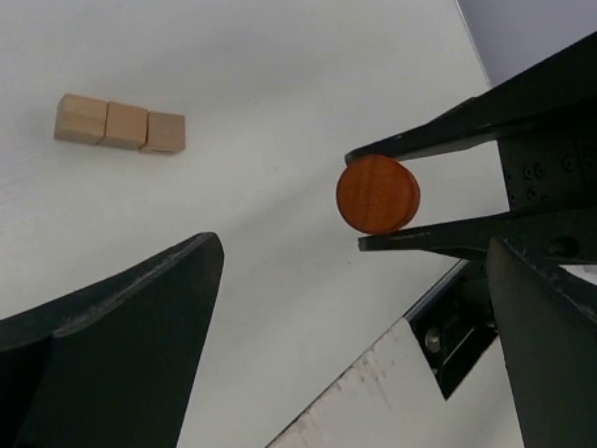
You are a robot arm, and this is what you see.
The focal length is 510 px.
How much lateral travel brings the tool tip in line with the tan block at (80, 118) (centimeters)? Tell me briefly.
About 21.5 cm to the left.

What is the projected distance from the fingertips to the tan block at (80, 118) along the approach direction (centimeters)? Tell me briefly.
19.8 cm or so.

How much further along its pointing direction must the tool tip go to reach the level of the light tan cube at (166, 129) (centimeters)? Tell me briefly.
Looks like 22.2 cm.

